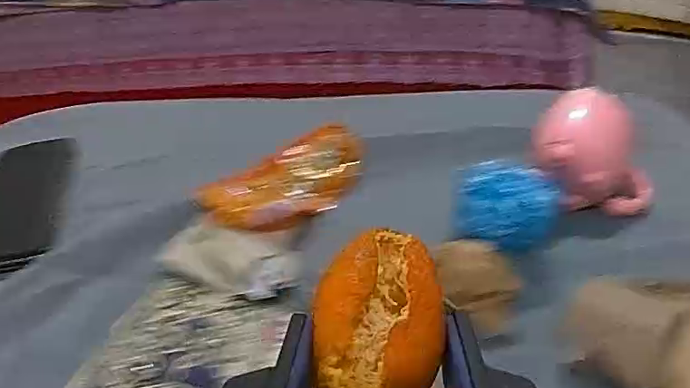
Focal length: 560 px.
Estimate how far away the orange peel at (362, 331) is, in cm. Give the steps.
Actual size ≈ 2.6 cm
Edges: (313, 331), (444, 331)
Apparent size = 444 - 313 = 131 px
Depth = focal length * actual size / apparent size = 560 * 2.6 / 131 = 11.1 cm
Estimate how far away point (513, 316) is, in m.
0.310
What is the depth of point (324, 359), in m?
0.104
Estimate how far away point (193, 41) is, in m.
1.214
